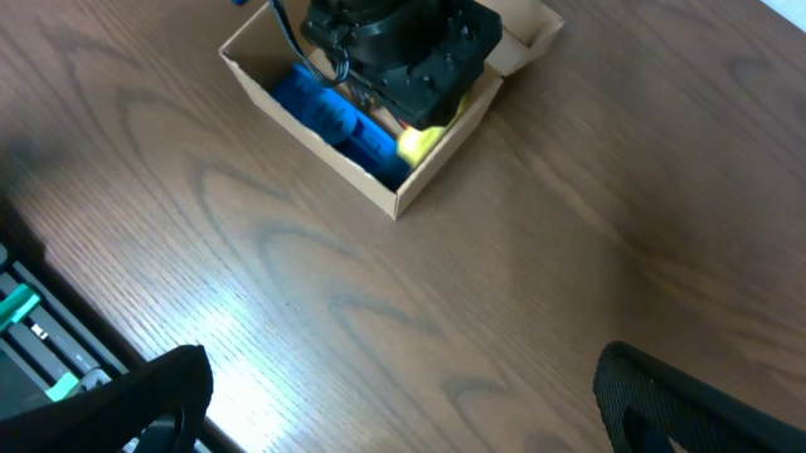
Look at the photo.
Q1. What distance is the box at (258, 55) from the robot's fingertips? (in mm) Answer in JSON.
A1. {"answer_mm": 352}

